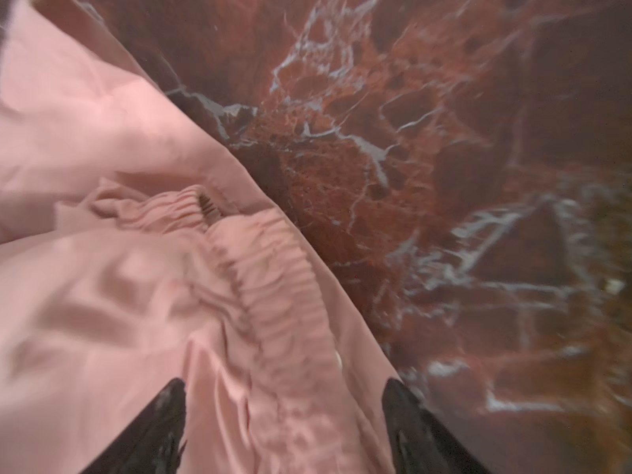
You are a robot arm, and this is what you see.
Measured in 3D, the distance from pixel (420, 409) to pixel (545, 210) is 11 centimetres.
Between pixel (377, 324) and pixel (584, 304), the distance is 9 centimetres.
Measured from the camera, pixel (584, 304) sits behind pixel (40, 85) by 3 centimetres.
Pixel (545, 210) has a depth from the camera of 14 centimetres.
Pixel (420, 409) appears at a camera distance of 8 centimetres.
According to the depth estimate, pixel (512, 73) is 14 centimetres from the camera.
